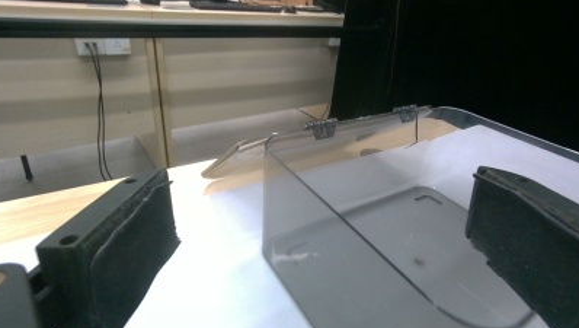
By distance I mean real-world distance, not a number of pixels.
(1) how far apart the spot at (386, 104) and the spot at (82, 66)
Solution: Somewhere around 1230 millimetres.
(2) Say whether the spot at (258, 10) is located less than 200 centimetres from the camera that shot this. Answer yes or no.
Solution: yes
